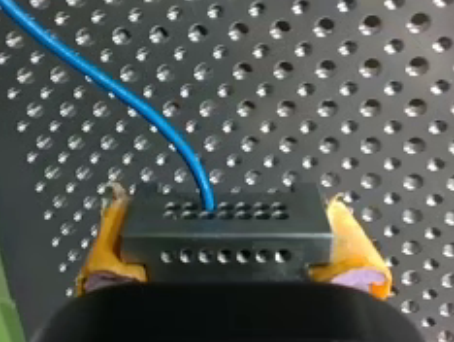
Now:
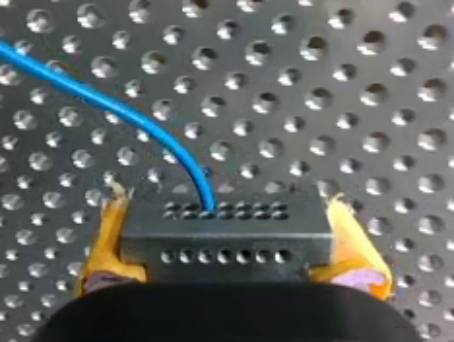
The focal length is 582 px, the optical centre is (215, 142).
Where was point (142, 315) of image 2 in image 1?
on the gripper
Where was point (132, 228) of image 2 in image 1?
on the gripper
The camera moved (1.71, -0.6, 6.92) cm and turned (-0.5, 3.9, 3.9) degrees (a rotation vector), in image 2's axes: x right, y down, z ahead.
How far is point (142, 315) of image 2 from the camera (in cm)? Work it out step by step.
Match in image 1: it moves with the camera, so can't triangulate
Estimated depth ≈ 8.2 cm
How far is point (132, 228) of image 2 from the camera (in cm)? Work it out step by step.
Match in image 1: it moves with the camera, so can't triangulate
Estimated depth ≈ 11.4 cm
